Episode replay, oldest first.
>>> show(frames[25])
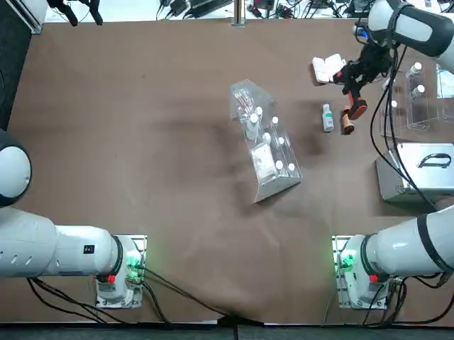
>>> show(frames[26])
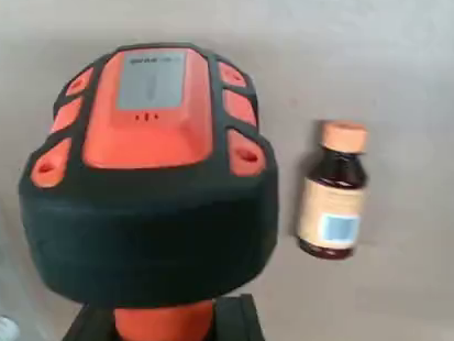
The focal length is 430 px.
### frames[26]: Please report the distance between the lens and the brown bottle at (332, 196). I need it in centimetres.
30.3

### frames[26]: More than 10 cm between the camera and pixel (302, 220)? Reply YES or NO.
YES

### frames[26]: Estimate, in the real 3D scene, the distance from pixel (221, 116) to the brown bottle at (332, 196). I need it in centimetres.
22.0

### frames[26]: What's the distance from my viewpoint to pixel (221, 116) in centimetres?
9.8

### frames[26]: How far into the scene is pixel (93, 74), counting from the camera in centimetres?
11.6

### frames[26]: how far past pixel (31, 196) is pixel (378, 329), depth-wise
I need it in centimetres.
30.8

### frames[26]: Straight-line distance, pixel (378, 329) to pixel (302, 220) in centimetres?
14.6

